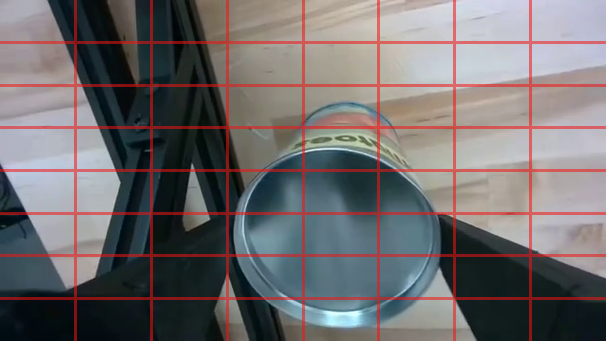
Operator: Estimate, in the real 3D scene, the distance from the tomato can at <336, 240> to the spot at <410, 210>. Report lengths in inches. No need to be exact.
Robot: 1
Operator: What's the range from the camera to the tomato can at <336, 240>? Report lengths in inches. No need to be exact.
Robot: 5
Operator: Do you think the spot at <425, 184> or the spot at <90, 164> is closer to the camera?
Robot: spot at <425, 184>
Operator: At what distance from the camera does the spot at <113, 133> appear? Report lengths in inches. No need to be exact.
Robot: 8
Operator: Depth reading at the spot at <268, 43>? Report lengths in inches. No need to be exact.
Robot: 7
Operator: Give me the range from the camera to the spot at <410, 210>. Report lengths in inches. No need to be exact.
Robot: 4
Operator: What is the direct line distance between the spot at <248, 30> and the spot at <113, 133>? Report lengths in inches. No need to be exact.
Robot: 4
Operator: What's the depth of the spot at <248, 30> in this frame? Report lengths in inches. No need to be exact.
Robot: 7
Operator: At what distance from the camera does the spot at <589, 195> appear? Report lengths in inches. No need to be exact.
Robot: 8
